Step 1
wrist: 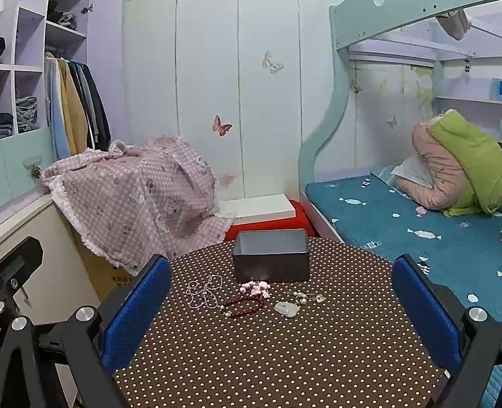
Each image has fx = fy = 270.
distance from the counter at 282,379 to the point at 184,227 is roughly 114.5 cm
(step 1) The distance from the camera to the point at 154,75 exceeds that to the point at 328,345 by 116.2 cm.
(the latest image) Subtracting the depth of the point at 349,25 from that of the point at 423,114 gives 48.1 cm.
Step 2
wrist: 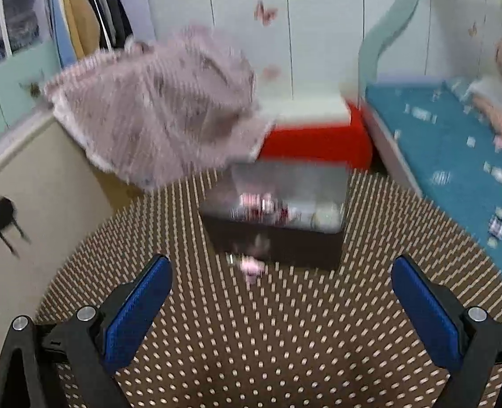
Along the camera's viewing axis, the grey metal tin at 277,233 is 24.9 cm out.
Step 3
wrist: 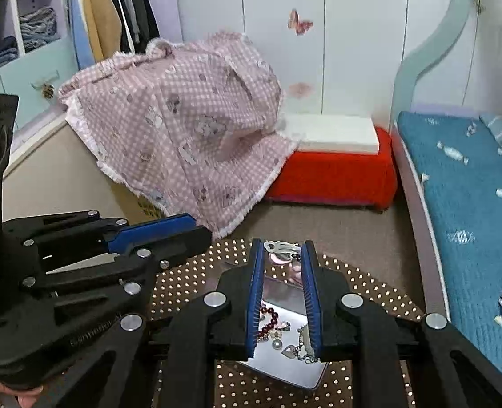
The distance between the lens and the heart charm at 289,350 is 26.7 cm.
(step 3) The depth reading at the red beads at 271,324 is 29.2 cm.
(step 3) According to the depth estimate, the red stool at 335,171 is 118.8 cm from the camera.
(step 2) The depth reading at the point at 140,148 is 87.3 cm.
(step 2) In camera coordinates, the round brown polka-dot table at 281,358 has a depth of 21.0 cm.
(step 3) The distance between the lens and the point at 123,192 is 108.5 cm.
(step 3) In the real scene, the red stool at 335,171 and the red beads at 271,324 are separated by 100.7 cm, point to point.
